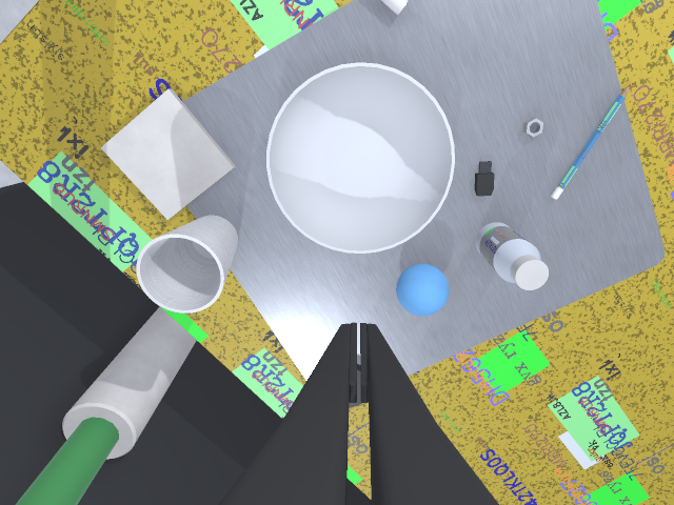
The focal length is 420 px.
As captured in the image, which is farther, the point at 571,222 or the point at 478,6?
the point at 571,222

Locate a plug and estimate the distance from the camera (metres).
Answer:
(484, 179), 0.428 metres

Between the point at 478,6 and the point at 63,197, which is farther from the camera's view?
the point at 63,197

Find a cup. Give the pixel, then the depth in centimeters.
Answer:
(187, 264), 43.8 centimeters

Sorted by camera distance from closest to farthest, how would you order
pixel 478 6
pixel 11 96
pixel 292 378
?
1. pixel 478 6
2. pixel 11 96
3. pixel 292 378

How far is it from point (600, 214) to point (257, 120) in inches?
15.01

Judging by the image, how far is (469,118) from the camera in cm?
41.5

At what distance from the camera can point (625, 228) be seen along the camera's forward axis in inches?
17.85

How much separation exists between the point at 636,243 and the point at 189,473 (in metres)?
0.70

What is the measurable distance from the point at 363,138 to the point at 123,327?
56.8 cm

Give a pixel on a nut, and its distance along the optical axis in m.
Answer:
[538, 127], 0.413 m

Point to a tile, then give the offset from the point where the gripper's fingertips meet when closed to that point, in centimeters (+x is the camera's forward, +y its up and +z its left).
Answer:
[169, 155], offset (30.1, 12.0, 17.4)

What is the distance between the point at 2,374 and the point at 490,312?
23.85 inches

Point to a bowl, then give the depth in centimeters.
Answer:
(360, 158), 42.6 centimeters

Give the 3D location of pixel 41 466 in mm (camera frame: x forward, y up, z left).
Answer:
(504, -253, 347)

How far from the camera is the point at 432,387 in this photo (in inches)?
20.85

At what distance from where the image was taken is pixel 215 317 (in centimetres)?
49.6

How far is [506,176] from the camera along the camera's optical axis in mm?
435

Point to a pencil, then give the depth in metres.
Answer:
[590,144], 0.416 metres

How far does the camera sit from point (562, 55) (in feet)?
1.29

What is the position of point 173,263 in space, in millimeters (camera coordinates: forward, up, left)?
(418, -11, 162)

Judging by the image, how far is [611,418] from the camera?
545mm

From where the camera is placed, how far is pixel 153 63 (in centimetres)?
40.2
